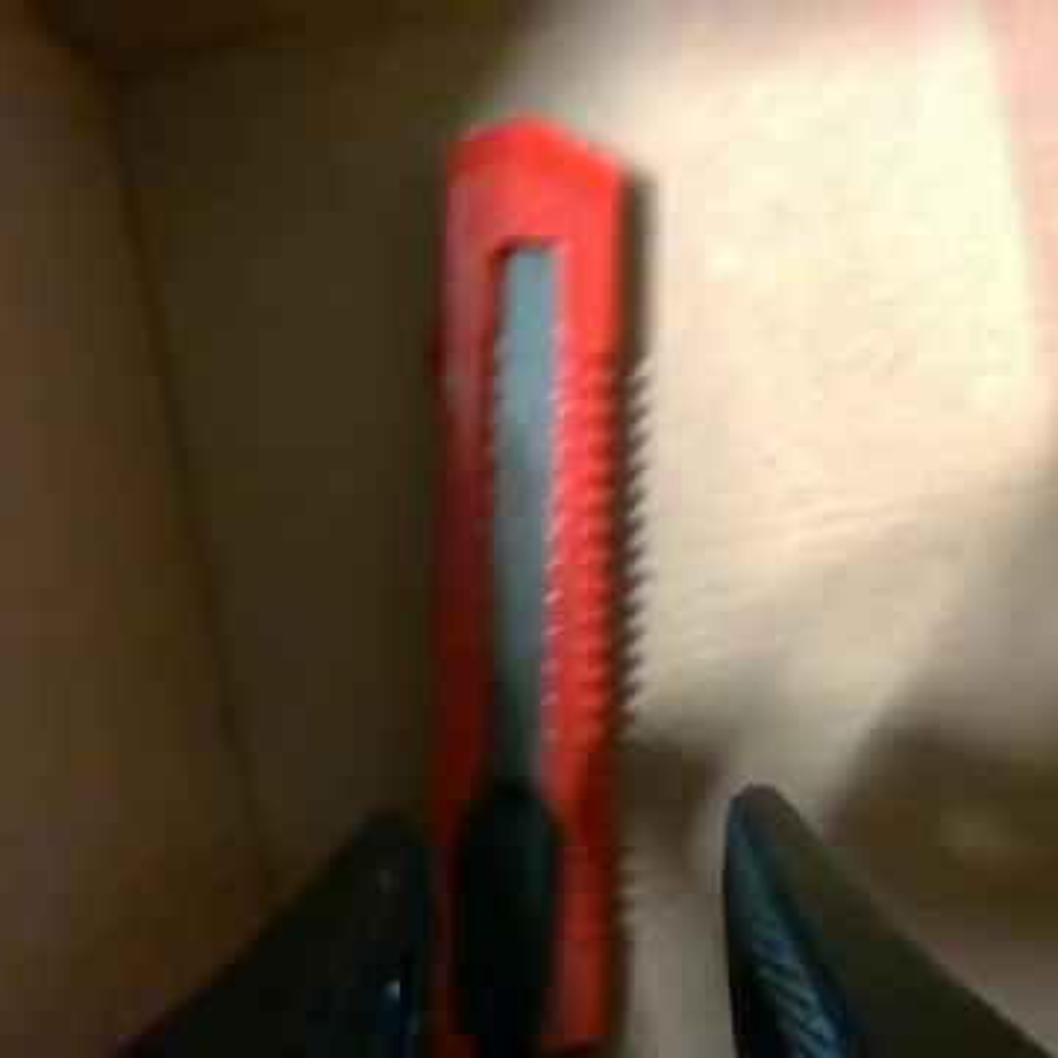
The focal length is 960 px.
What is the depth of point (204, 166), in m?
0.139
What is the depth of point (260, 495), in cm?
14.2
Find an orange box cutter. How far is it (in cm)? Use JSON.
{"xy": [533, 192], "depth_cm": 13.0}
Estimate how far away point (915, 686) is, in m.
0.143
